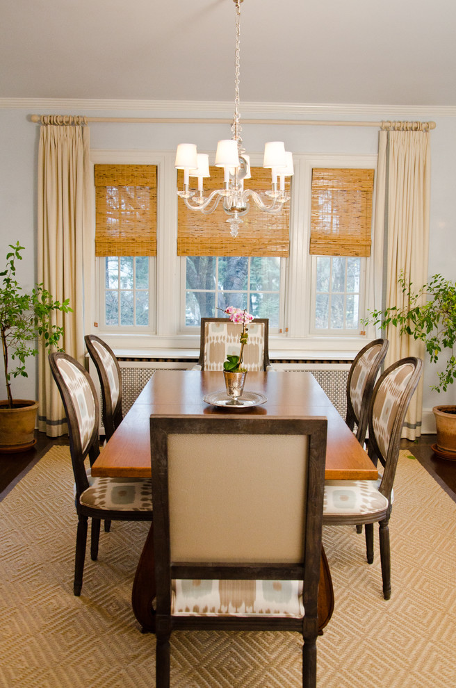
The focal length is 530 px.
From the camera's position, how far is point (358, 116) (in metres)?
4.37

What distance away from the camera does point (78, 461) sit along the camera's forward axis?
221 cm

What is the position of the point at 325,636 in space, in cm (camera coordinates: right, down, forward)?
(38, 115, 209)

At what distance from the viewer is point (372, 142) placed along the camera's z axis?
4.41 metres

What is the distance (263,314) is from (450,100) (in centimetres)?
224

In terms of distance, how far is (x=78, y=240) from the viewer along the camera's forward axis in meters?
4.39

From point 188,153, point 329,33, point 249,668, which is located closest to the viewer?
point 249,668

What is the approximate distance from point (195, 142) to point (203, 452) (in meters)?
3.61

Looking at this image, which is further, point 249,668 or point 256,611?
point 249,668

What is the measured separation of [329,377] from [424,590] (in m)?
2.19

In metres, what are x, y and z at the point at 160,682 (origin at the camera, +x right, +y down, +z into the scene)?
(-0.19, 0.97, 1.53)

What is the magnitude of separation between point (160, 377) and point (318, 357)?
1.62m

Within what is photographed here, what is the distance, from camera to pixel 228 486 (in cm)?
142

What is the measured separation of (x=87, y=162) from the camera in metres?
4.34

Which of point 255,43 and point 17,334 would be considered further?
point 17,334

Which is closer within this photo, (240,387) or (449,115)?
(240,387)

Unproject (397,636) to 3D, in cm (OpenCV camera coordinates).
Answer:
(66, 115, 208)

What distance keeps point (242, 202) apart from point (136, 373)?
2.19 m

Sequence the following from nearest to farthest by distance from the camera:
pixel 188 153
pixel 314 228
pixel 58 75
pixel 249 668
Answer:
pixel 249 668 → pixel 188 153 → pixel 58 75 → pixel 314 228

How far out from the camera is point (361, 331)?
183 inches

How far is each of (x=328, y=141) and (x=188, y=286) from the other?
5.54ft

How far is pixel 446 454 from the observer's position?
4.10 metres

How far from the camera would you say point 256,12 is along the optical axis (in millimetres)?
2807
